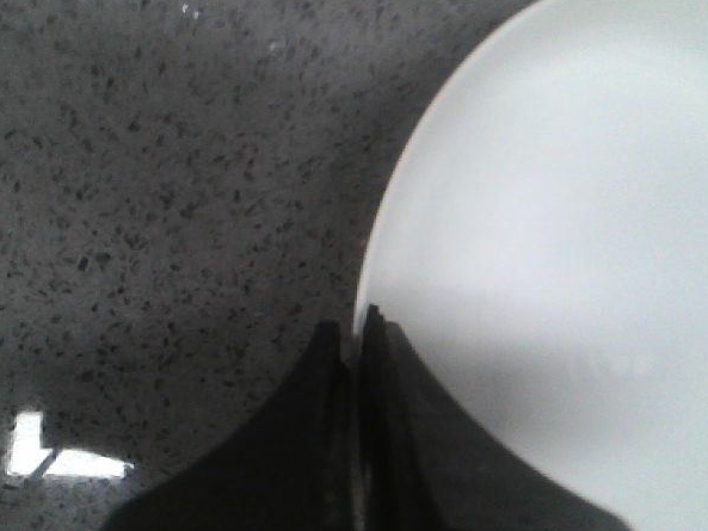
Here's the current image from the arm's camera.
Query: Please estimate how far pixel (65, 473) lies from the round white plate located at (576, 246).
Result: I get 15.2 cm.
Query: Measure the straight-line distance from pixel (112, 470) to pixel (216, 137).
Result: roughly 9.1 cm
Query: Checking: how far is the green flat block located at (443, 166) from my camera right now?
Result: I can't spot any green flat block.
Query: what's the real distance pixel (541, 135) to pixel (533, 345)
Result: Close to 6.2 cm.
